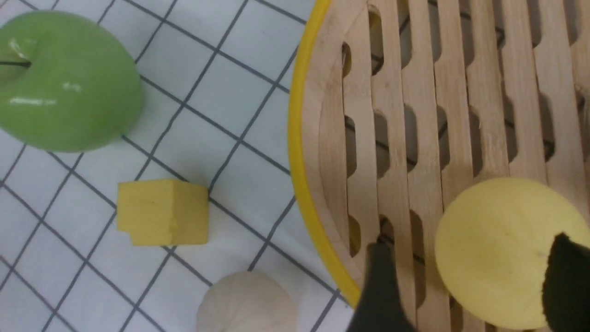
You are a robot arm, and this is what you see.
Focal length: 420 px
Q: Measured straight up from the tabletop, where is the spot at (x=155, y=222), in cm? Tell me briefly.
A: It's 3.5 cm up.
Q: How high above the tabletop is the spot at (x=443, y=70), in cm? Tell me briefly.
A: It's 2.7 cm up.
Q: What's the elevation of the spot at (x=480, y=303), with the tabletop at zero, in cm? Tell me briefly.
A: It's 5.0 cm up.
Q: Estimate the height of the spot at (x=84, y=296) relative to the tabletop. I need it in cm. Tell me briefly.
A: It's 0.0 cm up.
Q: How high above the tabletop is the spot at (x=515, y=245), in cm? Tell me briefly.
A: It's 5.8 cm up.
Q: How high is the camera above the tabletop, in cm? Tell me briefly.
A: It's 22.9 cm up.
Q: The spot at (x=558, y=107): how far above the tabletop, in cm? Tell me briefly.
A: It's 2.8 cm up.
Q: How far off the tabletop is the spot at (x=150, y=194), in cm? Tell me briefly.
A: Its height is 3.5 cm.
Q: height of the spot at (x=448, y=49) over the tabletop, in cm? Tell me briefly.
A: It's 2.7 cm up.
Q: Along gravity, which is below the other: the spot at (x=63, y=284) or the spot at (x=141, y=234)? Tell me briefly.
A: The spot at (x=63, y=284) is lower.
